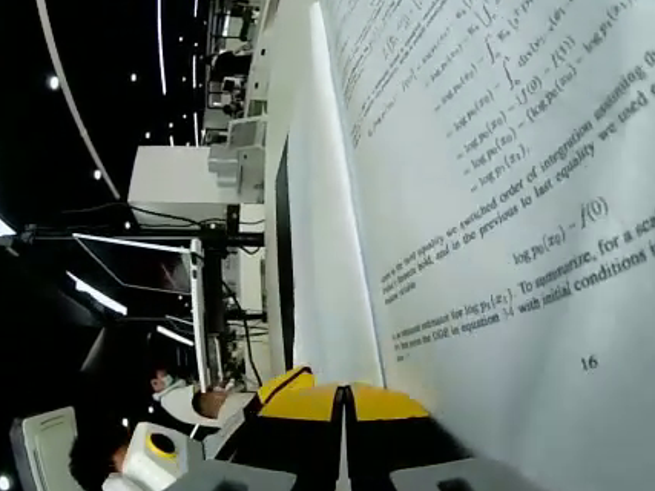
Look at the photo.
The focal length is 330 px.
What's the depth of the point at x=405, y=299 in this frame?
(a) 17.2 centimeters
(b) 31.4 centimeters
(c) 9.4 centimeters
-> (c) 9.4 centimeters
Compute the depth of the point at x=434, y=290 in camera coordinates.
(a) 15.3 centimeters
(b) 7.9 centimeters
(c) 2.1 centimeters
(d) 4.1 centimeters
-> (b) 7.9 centimeters
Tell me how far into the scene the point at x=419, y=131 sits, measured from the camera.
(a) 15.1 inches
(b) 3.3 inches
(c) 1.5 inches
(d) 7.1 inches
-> (b) 3.3 inches
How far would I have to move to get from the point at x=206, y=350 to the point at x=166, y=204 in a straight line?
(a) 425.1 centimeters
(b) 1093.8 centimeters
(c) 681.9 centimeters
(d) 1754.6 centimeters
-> (a) 425.1 centimeters
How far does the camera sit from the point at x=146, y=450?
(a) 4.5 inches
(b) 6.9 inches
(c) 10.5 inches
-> (b) 6.9 inches
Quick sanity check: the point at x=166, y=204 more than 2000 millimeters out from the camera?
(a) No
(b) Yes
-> (b) Yes
